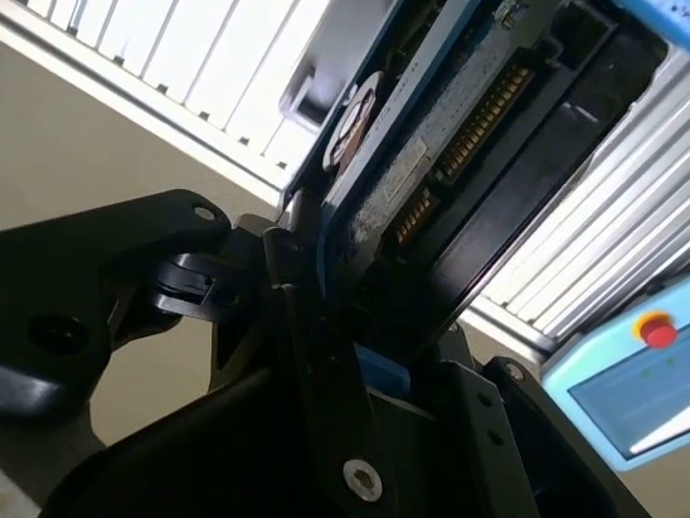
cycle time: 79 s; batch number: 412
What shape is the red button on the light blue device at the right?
The red button is round.

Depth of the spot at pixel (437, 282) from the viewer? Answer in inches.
4.5

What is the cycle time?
79 s

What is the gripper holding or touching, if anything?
It seems to be holding a dark, boxy computer part with a row of gold-coloured contacts.

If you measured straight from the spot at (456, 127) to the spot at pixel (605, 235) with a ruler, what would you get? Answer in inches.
17.7

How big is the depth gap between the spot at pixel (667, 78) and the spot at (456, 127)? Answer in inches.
12.3

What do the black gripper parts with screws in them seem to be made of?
Black plastic or painted metal

